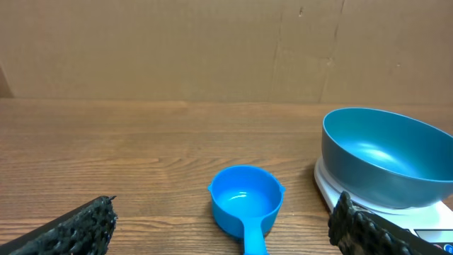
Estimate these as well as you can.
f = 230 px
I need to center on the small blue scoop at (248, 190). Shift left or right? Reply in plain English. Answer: right
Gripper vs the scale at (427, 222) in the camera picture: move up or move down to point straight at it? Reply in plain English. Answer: It has to go down to point at the scale.
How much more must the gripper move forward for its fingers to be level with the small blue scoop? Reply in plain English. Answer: 17.9 cm more.
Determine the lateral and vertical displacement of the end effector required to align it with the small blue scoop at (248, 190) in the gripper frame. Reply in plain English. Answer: Aligning the claw with the small blue scoop at (248, 190) in the tool frame takes 2.9 cm to the right and 14.7 cm down.
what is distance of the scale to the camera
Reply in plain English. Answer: 27.8 cm.
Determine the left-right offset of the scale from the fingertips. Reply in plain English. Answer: Best guess: 24.5 cm to the right.
